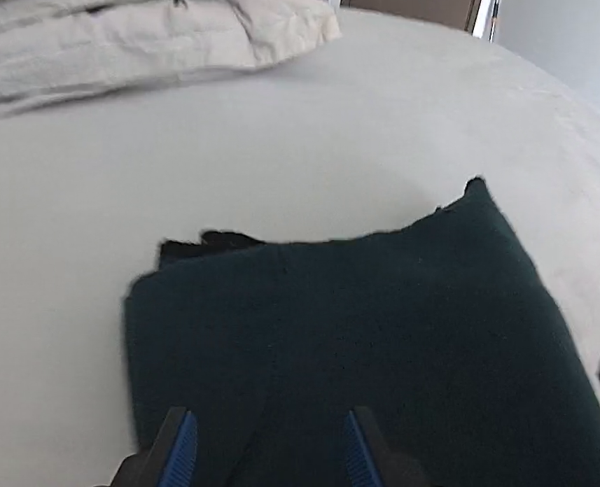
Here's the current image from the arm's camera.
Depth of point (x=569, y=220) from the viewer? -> Roughly 38.7 centimeters from the viewpoint.
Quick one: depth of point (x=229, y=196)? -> About 32.8 centimeters.
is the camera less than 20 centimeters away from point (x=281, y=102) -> no
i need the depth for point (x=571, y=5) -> Depth: 156.3 centimeters.
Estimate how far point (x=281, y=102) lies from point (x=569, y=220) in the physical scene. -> Approximately 34.3 centimeters.
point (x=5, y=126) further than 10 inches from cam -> yes
